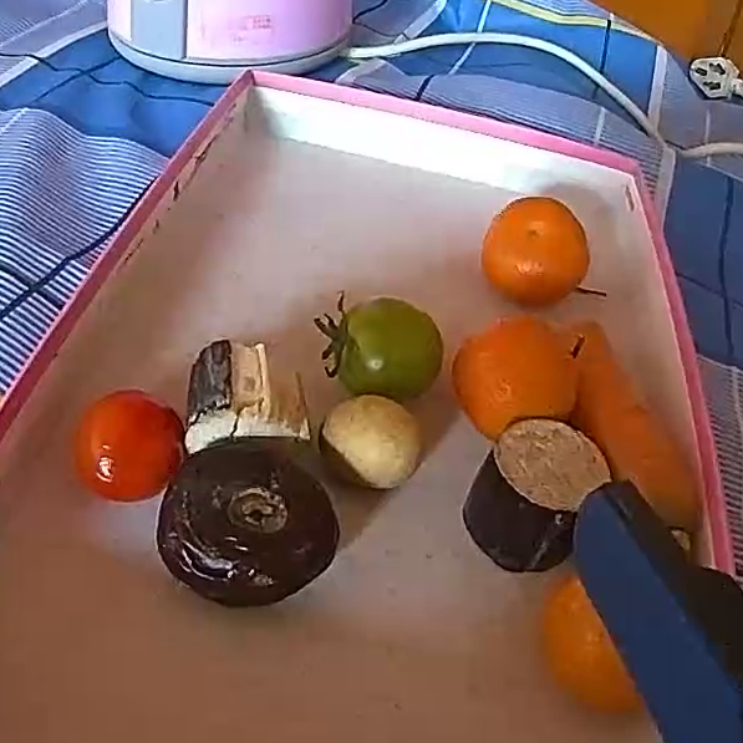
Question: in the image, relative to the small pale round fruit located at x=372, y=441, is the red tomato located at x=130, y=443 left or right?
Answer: Left.

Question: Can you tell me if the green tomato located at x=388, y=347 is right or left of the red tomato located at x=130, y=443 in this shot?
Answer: Right.

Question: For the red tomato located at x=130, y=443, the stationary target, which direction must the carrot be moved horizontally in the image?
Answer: Left.

